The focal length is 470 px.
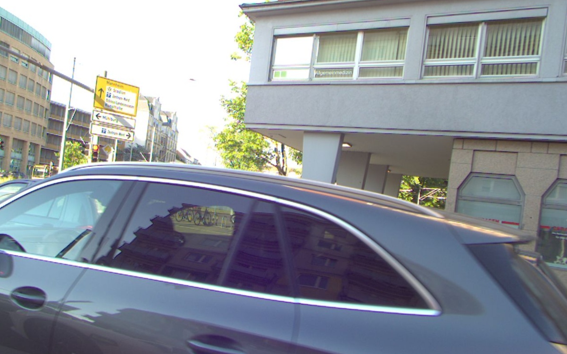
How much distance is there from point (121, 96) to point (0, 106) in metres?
63.5

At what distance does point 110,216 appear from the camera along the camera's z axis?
6.58 feet

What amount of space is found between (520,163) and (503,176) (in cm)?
52

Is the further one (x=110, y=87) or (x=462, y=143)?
(x=110, y=87)

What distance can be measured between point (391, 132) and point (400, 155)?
15.1 feet

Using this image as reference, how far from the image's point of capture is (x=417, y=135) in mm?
14487

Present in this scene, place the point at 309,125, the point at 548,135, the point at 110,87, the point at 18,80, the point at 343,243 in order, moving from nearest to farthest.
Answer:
the point at 343,243 → the point at 548,135 → the point at 309,125 → the point at 110,87 → the point at 18,80

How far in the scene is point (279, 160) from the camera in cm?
2967

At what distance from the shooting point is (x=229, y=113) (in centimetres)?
3135

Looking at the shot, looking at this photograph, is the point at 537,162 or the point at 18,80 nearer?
the point at 537,162

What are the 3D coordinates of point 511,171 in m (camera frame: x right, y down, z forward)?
(6.17, -0.11, 13.80)

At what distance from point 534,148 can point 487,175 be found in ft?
4.19

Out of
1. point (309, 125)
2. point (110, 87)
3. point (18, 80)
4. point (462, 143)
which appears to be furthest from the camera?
point (18, 80)

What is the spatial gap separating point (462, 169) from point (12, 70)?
78344mm

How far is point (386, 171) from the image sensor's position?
76.3 ft

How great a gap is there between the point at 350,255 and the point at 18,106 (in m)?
87.1

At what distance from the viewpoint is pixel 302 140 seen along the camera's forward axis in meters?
18.0

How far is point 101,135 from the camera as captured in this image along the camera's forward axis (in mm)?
19486

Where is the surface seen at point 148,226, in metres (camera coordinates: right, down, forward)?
(-0.63, 0.22, 2.11)

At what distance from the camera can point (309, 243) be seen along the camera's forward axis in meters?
1.70

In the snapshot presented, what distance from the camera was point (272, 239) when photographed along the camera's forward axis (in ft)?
5.74

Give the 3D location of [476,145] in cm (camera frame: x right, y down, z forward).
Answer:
(538, -83, 1413)

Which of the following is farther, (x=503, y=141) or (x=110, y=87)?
(x=110, y=87)
